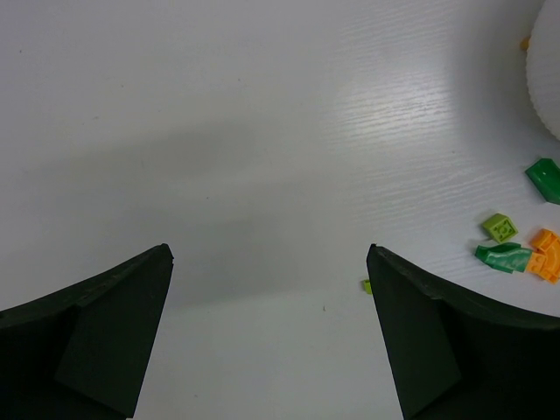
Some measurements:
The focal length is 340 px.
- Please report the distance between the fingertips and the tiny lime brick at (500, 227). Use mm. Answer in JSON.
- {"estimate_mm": 202}
